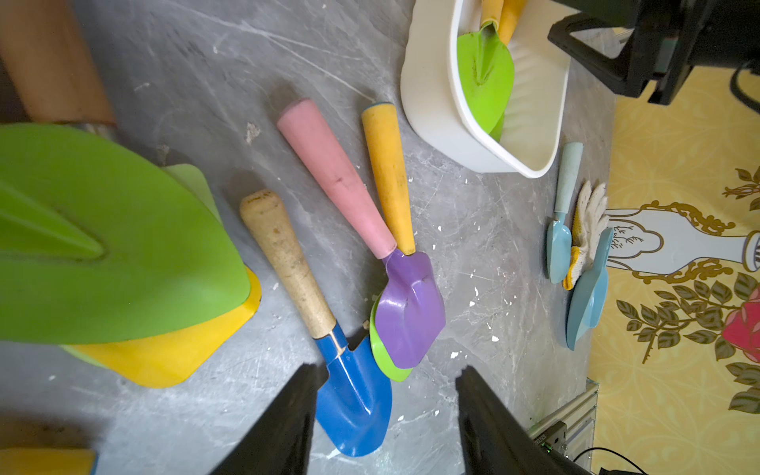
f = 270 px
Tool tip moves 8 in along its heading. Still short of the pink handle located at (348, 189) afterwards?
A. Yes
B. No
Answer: B
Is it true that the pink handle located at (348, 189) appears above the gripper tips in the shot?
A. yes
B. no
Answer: A
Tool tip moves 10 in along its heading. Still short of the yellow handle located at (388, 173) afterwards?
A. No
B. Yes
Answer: A
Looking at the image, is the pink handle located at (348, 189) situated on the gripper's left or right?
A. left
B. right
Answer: A
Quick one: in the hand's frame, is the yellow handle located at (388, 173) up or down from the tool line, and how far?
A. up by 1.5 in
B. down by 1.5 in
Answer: A
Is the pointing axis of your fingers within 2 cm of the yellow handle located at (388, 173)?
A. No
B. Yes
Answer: A
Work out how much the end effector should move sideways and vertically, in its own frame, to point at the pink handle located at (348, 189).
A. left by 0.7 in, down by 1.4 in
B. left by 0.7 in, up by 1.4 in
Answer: B
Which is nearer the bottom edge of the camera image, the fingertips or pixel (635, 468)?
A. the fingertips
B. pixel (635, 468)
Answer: B
